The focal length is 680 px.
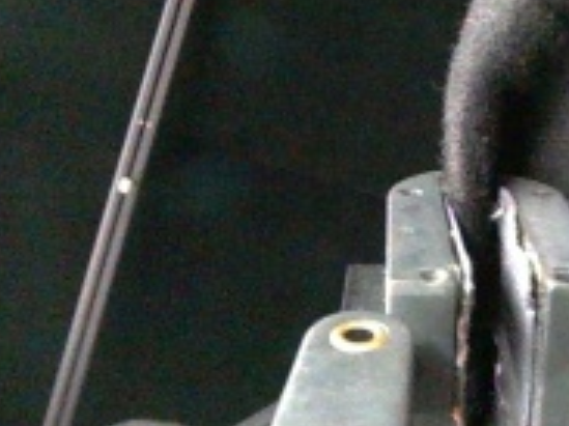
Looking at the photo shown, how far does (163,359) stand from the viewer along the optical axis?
1.286 metres

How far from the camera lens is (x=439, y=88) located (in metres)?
1.171

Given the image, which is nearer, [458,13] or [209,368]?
[458,13]

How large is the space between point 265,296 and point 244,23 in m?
0.486

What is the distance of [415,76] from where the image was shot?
1.162 metres

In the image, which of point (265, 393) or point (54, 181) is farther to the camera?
point (265, 393)

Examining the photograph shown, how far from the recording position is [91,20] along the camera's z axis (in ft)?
3.607

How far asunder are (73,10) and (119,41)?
7.9 cm

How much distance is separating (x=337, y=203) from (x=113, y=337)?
456 mm

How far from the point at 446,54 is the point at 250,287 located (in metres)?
0.546

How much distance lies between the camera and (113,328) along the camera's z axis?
125.7cm

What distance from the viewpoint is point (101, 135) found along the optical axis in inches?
45.34

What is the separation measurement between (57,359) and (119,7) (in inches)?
24.02

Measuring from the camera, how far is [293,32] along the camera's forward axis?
112.9 centimetres

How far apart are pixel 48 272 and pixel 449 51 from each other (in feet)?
2.553

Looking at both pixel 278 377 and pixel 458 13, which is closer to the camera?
pixel 458 13

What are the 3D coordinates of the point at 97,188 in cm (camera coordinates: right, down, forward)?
(-29.6, -4.2, 117.7)

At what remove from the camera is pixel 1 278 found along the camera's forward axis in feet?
3.985

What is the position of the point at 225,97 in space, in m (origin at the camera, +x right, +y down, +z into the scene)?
(-0.092, -0.192, 1.152)

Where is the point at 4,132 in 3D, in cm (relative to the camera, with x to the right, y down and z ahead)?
(-42.8, -12.8, 114.5)

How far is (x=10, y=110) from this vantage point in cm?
113.4
